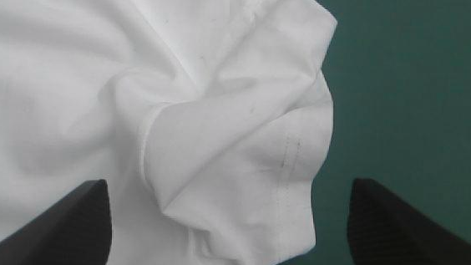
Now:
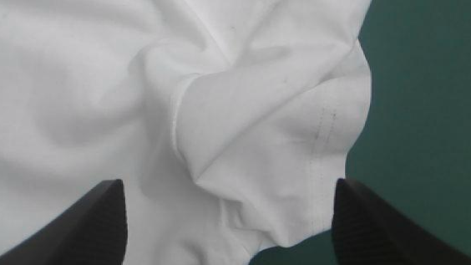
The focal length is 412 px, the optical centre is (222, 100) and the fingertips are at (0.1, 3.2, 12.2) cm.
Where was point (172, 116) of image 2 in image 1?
[140, 145]
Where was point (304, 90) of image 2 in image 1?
[270, 120]
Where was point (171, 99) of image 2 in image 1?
[140, 128]
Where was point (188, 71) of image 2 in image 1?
[157, 100]
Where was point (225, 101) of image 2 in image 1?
[193, 131]
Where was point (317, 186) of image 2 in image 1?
[284, 213]
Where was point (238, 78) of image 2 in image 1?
[206, 107]
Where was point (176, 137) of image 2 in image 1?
[144, 166]
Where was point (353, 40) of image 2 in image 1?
[316, 72]
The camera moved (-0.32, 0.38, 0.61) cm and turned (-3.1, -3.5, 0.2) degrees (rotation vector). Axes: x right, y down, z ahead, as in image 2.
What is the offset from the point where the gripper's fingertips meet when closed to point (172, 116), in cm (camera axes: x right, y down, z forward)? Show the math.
Match in image 1: (140, 145)
Lens distortion: small
With the camera's turn undone = (140, 145) rotated by (3.1, 3.5, -0.2) degrees = (166, 122)
Shift in x = 166 - 172 = -6 px, too small to triangulate
Depth ≈ 20.9 cm
Right of the camera = (x - centre x) × depth / focal length = (172 - 222) × 20.9 / 412 = -2.5 cm
Down from the camera = (y - centre y) × depth / focal length = (116 - 100) × 20.9 / 412 = 0.8 cm
Offset = (right, down, depth) - fingertips = (-2.5, 0.8, 20.9) - (0.1, 3.2, 12.2) = (-2.6, -2.4, 8.7) cm
Would the fingertips close on that exact spot? no
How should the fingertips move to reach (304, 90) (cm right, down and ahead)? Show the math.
Match in image 1: (270, 120)
Lens distortion: small
With the camera's turn undone = (270, 120) rotated by (3.1, 3.5, -0.2) degrees = (296, 98)
Shift in x = 296 - 304 = -8 px, too small to triangulate
Depth ≈ 21.2 cm
Right of the camera = (x - centre x) × depth / focal length = (304 - 222) × 21.2 / 412 = 4.2 cm
Down from the camera = (y - centre y) × depth / focal length = (90 - 100) × 21.2 / 412 = -0.5 cm
Offset = (right, down, depth) - fingertips = (4.2, -0.5, 21.2) - (0.1, 3.2, 12.2) = (4.1, -3.7, 9.0) cm
Would the fingertips close on that exact spot? no
